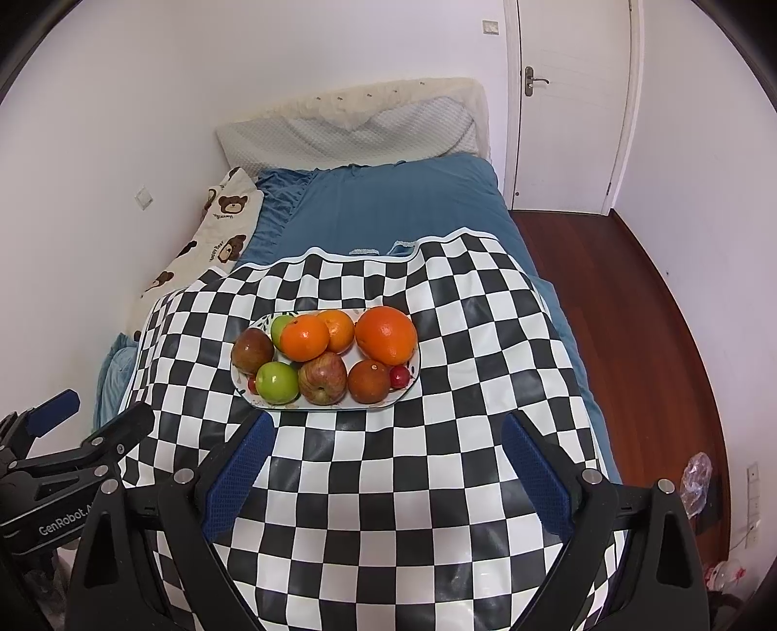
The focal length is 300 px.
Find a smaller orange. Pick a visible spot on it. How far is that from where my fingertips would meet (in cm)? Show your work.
Where the fingertips would meet: pixel (389, 411), depth ≈ 12.9 cm
Smaller orange: pixel (339, 329), depth ≈ 40.6 cm
Ahead = object depth - fingertip depth = 40.6 - 12.9 = 27.7 cm
Right of the fingertips ≈ -6.7 cm
Down from the fingertips ≈ -3.6 cm
Total distance = √(ahead² + right² + down²) = √(27.7² + (-6.7)² + (-3.6)²) = 28.7 cm
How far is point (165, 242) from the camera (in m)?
1.10
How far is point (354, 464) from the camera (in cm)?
32.9
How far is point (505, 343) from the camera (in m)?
0.39
